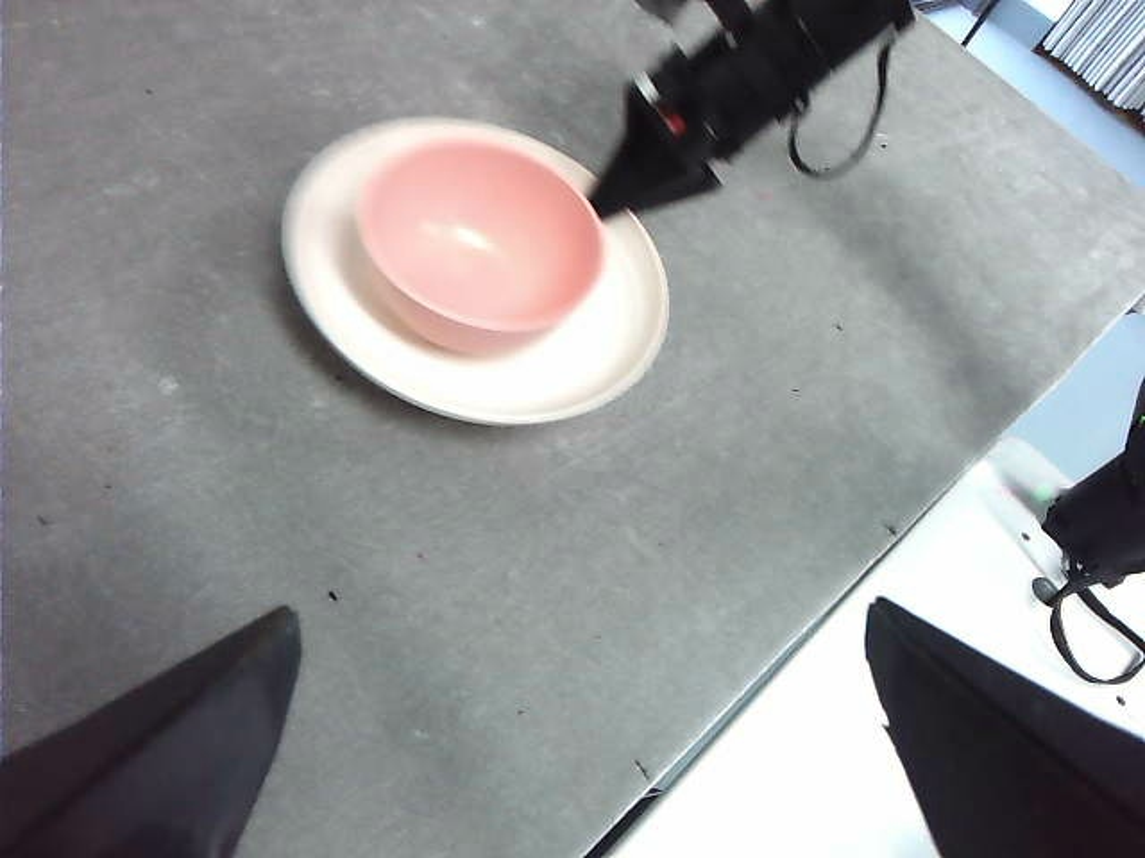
> Could you tell me whether the bowl would fit into a gap 17 cm wide?
[A] Yes
[B] No
A
> The plate is how far from the camera?
[A] 87.7 cm
[B] 166.9 cm
[C] 46.0 cm
C
